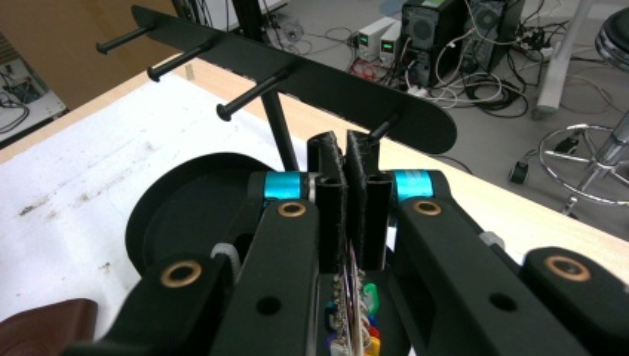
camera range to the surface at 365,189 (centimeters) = 8.6
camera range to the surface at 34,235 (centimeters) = 36.5
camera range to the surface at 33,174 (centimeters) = 43.9
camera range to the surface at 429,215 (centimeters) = 7.2
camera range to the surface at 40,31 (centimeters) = 142.6
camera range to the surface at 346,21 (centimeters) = 212.7
